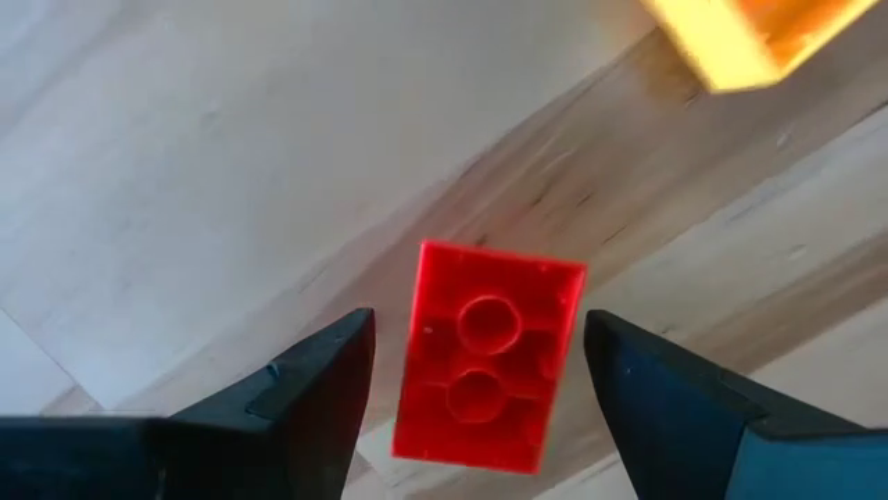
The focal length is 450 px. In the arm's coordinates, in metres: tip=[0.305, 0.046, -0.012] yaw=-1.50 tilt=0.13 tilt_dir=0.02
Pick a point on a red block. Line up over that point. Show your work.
Red block: at (494, 300)
Spot straight below the gripper: (488, 332)
Error right in the picture ≈ 0.000 m
Error up in the picture ≈ 0.013 m
Picture right, in the arm's axes = (cos(yaw), sin(yaw)) = (cos(-1.50), sin(-1.50)) = (0.071, -0.997)
Picture up, in the arm's axes = (-sin(yaw), cos(yaw)) = (0.997, 0.071)
Move = error right * picture right + error up * picture up = 0.000 * (0.071, -0.997) + 0.013 * (0.997, 0.071) = (0.013, 0.001) m
Target = tip + move = (0.305, 0.046) + (0.013, 0.001) = (0.318, 0.047) m
Distance to move = sqrt(0.013^2 + 0.001^2) = 0.013 m
Already lined up (within 0.02 m)? 0.013 < 0.02, so yes
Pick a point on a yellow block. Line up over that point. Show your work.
Yellow block: at (744, 39)
Spot straight below the gripper: (488, 332)
Error right in the picture ≈ 0.042 m
Error up in the picture ≈ 0.062 m
Picture right, in the arm's axes = (cos(yaw), sin(yaw)) = (cos(-1.50), sin(-1.50)) = (0.071, -0.997)
Picture up, in the arm's axes = (-sin(yaw), cos(yaw)) = (0.997, 0.071)
Move = error right * picture right + error up * picture up = 0.042 * (0.071, -0.997) + 0.062 * (0.997, 0.071) = (0.065, -0.037) m
Target = tip + move = (0.305, 0.046) + (0.065, -0.037) = (0.370, 0.009) m
Distance to move = sqrt(0.065^2 + (-0.037)^2) = 0.075 m
Already lined up (within 0.02 m)? 0.075 >= 0.02, so no
